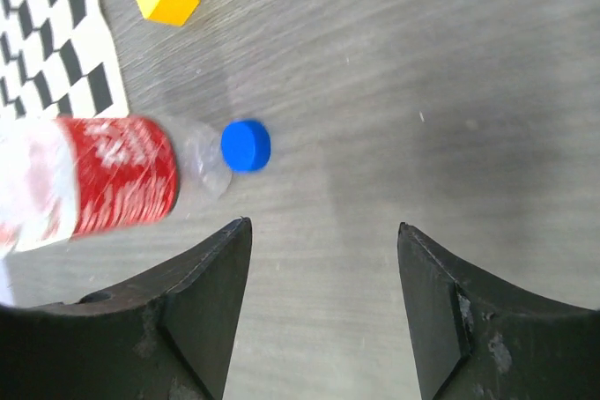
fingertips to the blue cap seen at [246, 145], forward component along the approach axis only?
Around 2.8 inches.

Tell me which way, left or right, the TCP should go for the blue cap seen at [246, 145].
Left.

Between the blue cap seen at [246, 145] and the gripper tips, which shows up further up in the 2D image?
The blue cap seen at [246, 145].

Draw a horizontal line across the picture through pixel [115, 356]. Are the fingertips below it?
No.

